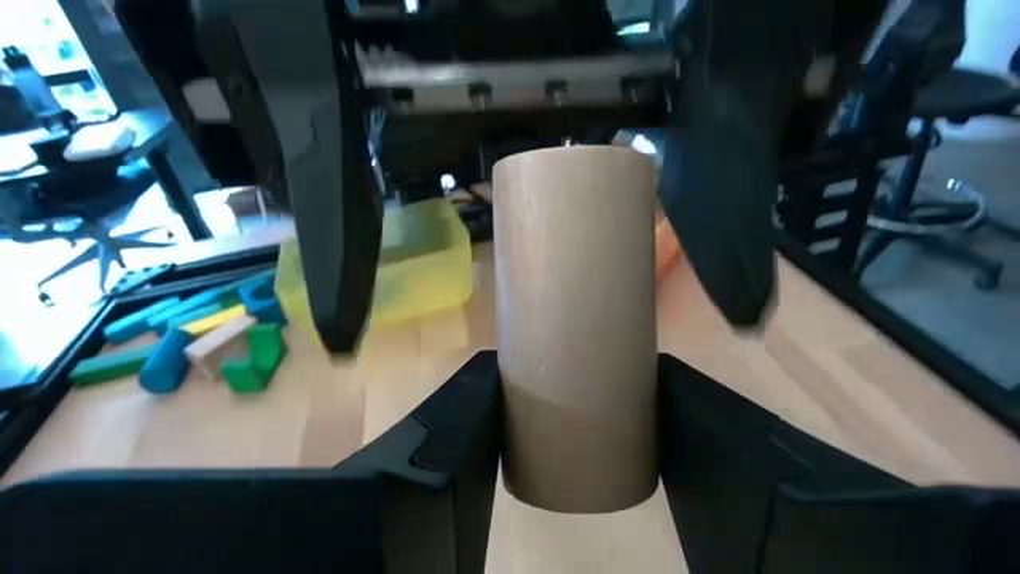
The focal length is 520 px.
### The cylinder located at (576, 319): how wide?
Approximately 2.8 cm

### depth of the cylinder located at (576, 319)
Approximately 8.5 cm

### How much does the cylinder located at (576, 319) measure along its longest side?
Approximately 6.0 cm

